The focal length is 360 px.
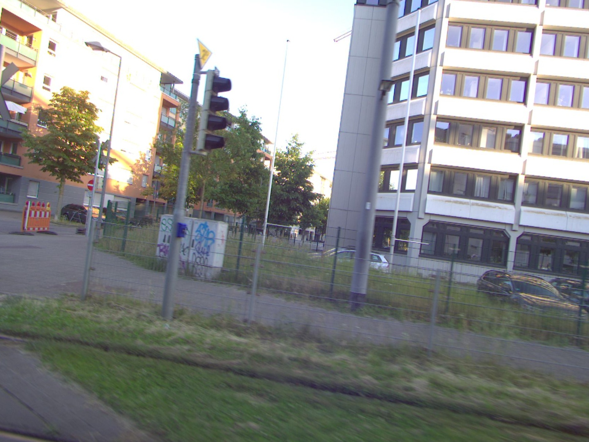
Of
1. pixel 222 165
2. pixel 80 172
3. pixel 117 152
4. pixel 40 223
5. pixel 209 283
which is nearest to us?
pixel 209 283

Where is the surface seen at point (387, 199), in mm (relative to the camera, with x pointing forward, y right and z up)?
(25553, 6619, 1496)

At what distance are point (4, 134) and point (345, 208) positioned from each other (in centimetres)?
2717

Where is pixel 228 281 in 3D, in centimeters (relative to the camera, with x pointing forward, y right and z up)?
(909, -164, -144)

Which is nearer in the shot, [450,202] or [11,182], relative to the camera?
[450,202]

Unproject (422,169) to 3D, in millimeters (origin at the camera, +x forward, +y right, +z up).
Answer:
(23935, 8519, 3262)

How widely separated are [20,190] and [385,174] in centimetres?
2847

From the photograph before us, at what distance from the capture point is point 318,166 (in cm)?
2720

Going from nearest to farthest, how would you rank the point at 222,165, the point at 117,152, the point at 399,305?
the point at 399,305 < the point at 222,165 < the point at 117,152

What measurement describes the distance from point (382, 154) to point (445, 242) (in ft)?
59.5

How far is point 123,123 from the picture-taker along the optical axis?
1483 inches

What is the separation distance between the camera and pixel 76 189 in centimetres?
3364

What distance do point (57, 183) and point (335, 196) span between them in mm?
23869

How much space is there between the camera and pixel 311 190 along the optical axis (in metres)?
25.6

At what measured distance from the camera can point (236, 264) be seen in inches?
428

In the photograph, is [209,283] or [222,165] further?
[222,165]

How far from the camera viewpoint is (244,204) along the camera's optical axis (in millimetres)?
19711

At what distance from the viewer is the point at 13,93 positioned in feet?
93.7

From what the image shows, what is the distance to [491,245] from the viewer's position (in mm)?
23278

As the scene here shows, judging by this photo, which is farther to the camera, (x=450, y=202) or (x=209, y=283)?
(x=450, y=202)

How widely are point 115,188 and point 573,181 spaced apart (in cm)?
3893

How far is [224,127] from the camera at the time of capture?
525 centimetres

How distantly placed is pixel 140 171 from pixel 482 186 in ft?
110
